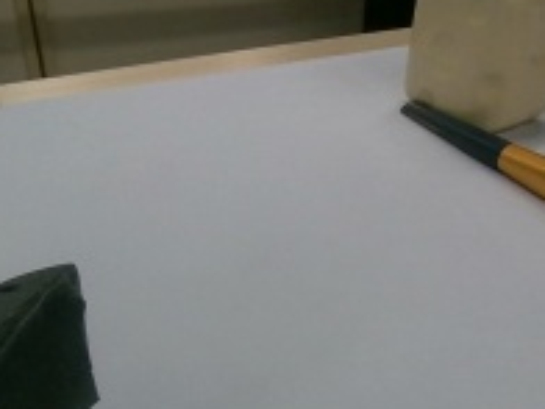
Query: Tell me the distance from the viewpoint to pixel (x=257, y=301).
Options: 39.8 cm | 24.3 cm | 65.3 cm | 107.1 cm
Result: 24.3 cm
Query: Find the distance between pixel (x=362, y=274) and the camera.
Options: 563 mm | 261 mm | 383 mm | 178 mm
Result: 261 mm
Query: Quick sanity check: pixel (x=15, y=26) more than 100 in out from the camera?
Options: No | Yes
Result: No
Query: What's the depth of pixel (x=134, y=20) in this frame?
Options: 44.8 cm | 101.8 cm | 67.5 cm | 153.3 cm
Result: 153.3 cm
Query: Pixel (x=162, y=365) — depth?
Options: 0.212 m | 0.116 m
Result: 0.212 m
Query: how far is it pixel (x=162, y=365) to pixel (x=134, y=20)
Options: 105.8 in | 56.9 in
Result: 56.9 in
